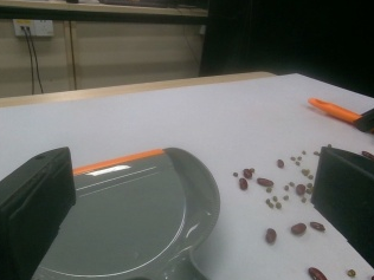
Operator: Tell me: the grey dustpan @ x=135, y=217 or point x=56, y=108, which is nearer the camera?
Robot: the grey dustpan @ x=135, y=217
Operator: Which one is more distant from the lens: point x=115, y=50 or point x=155, y=193?
Robot: point x=115, y=50
Operator: Estimate how far from the lens point x=8, y=25 is. Answer in cm. A rough figure will do. Write numbers in words.
Robot: one hundred nine centimetres
Operator: How far is point x=156, y=169 from me, looking through this camera (cm)? A rough figure will do. Write numbers in words.
Robot: twenty-six centimetres
Operator: How much distance separates the camera from point x=37, y=41 (cm)? A rough figure will do. Write numbers in words.
Robot: one hundred nineteen centimetres
Operator: Find the distance between point x=8, y=95 and the camera. Answer in cm. A rough figure will do. Write numbers in words.
Robot: one hundred twenty centimetres
